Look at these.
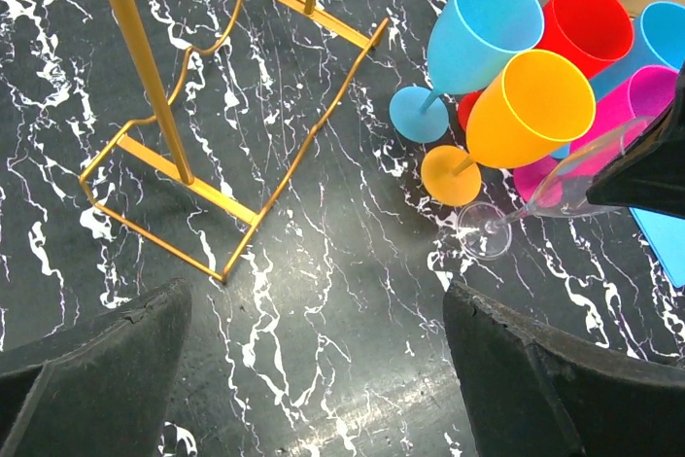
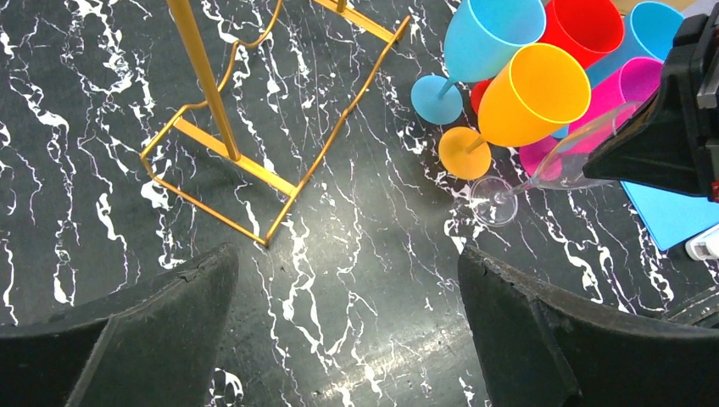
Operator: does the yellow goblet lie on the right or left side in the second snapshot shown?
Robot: right
